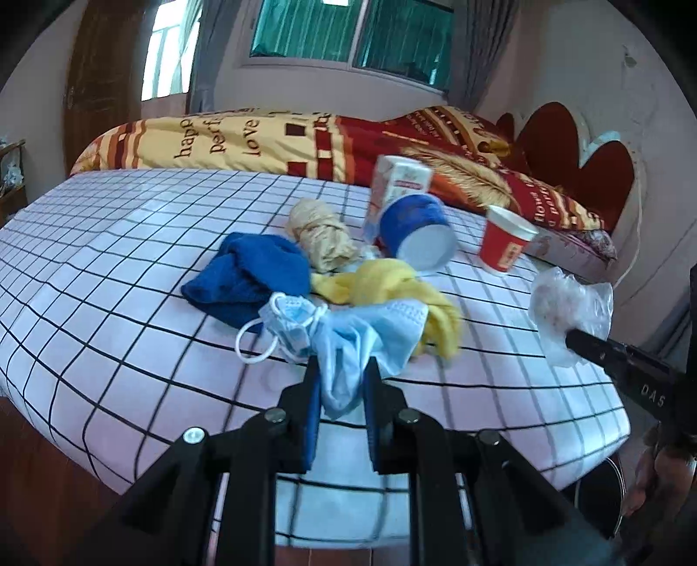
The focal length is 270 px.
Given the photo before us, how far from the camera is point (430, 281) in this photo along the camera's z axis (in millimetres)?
280

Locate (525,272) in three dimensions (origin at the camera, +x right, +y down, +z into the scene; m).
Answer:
(0.296, -0.039, 0.354)

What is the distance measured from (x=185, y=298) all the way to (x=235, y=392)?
0.333 feet

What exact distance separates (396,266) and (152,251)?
25.3cm

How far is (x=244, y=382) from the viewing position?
0.153 metres

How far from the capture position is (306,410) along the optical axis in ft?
0.255

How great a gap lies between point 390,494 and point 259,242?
17.7 cm

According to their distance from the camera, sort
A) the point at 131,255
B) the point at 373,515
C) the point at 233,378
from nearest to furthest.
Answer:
1. the point at 373,515
2. the point at 233,378
3. the point at 131,255

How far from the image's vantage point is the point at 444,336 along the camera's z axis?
165 mm

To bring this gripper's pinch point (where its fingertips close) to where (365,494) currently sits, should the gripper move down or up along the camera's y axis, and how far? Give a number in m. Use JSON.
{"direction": "down", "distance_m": 0.068}

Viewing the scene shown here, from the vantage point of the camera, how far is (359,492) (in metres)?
0.111

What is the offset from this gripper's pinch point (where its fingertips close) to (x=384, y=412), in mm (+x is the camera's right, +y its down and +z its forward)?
(14, 2, -51)

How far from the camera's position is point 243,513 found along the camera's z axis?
3.9 cm

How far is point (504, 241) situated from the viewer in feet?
0.950

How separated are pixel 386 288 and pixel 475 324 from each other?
11.7 centimetres

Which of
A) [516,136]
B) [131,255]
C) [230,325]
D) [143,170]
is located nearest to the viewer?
[230,325]

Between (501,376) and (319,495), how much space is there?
0.169 metres

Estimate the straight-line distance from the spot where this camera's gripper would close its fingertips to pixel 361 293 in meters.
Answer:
0.077

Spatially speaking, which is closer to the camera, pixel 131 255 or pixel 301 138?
pixel 131 255

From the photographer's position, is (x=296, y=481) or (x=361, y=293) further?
(x=361, y=293)

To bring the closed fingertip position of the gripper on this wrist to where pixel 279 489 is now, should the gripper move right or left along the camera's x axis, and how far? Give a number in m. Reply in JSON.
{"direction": "left", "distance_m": 0.031}

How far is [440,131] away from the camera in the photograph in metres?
1.220

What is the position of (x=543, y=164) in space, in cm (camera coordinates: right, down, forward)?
(109.7, -71.7, 99.3)

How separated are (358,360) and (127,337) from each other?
17.4 cm

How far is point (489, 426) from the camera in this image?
0.149 meters

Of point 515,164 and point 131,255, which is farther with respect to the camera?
point 515,164

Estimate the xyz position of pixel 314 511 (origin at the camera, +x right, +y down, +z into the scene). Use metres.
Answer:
(-0.013, 0.106, 0.100)
